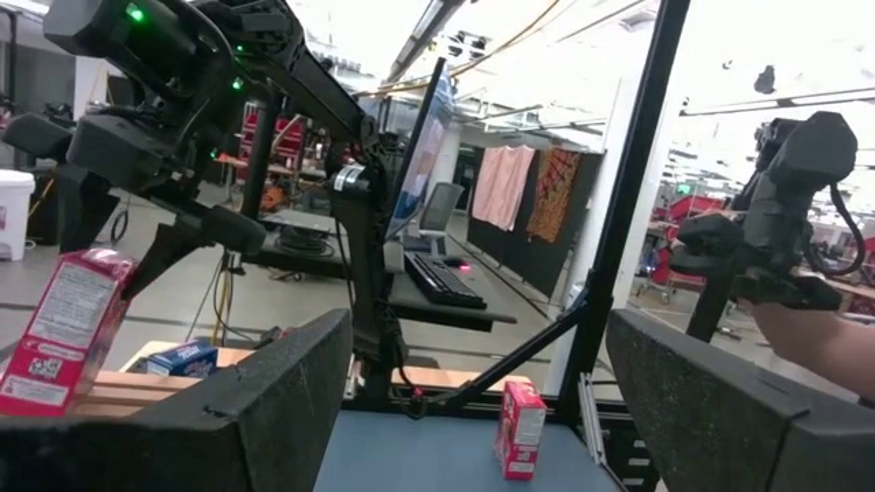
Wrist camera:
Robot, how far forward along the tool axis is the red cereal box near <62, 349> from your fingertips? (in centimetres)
18.2 centimetres
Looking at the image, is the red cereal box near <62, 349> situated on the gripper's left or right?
left
